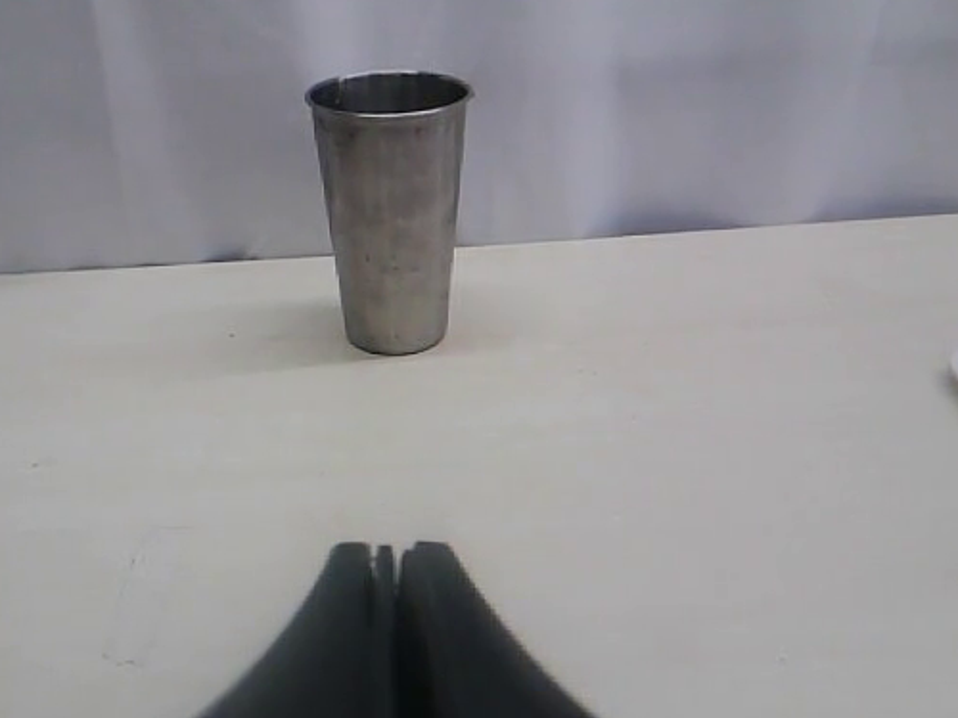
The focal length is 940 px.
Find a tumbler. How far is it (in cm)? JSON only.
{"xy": [391, 205], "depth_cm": 49.3}
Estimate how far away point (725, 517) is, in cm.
41.7
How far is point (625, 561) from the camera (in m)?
0.395
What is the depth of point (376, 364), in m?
0.542
